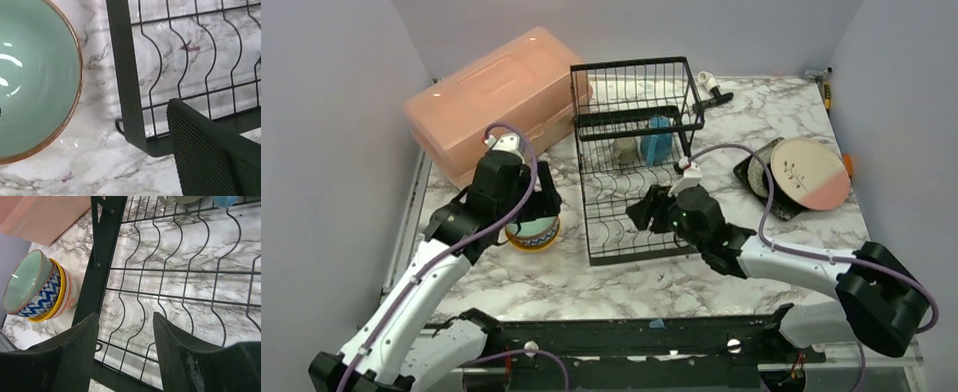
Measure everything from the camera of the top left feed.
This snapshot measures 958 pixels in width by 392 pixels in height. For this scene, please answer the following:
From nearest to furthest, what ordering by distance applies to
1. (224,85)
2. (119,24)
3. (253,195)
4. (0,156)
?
1. (253,195)
2. (0,156)
3. (119,24)
4. (224,85)

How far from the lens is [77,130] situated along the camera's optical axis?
0.34m

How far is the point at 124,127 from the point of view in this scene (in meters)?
0.34

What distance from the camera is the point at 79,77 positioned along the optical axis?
8.57 inches

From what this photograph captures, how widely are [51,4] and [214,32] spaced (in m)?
0.24

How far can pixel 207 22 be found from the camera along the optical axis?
392 millimetres

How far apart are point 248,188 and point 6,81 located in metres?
0.19

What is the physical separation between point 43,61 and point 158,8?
0.19 meters

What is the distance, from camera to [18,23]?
0.698 feet

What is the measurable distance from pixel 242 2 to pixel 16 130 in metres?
0.33

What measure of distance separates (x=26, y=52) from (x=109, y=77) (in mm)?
140

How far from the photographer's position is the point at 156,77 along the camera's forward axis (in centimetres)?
37.4

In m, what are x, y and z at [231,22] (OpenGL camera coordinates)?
(0.124, 0.095, -0.406)

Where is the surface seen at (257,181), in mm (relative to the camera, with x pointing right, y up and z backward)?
(26, -17, -73)

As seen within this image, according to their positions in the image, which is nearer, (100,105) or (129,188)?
(100,105)

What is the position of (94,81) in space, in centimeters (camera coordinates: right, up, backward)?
(-3.9, 1.8, -34.4)

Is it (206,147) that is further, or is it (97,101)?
(97,101)

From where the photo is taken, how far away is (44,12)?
210mm

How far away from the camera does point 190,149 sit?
0.389 ft

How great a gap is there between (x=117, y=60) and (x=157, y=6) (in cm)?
9.1

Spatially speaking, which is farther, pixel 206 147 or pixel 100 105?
pixel 100 105

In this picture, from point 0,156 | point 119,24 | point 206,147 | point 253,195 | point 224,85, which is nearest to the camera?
point 253,195

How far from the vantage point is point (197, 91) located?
0.40 metres
